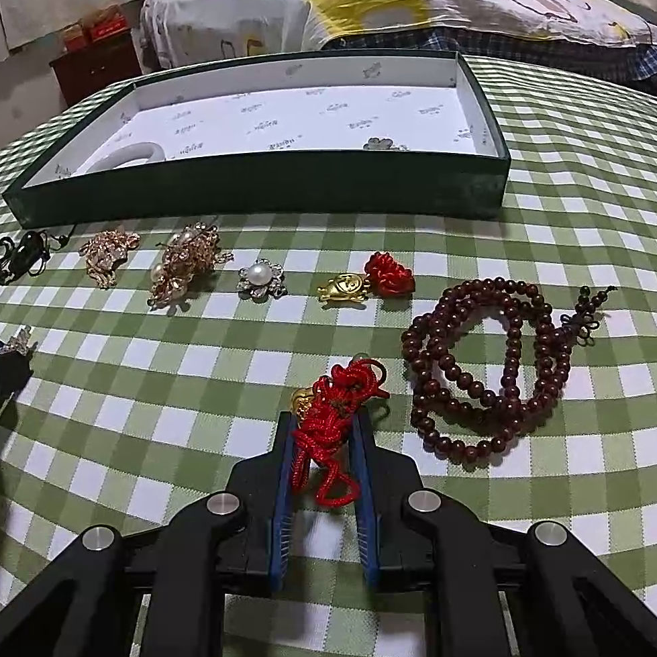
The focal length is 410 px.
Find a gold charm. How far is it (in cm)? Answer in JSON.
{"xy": [350, 286], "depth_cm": 16.5}
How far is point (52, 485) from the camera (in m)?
0.124
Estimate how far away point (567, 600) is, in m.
0.044
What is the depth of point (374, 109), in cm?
28.9
